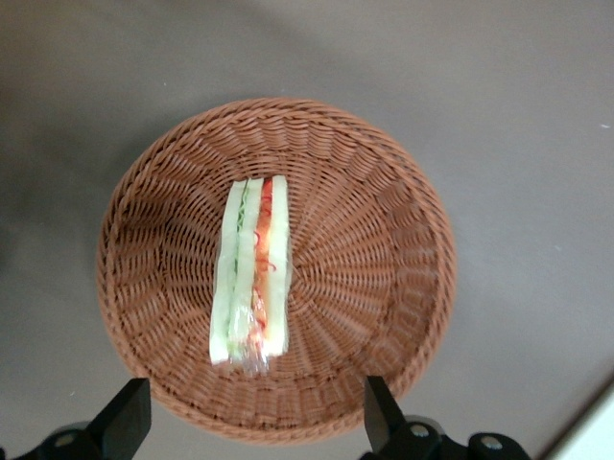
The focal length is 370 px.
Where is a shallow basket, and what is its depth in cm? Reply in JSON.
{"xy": [384, 241], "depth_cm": 34.1}
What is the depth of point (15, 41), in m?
0.315
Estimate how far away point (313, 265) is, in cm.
33.9
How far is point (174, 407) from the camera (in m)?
0.318
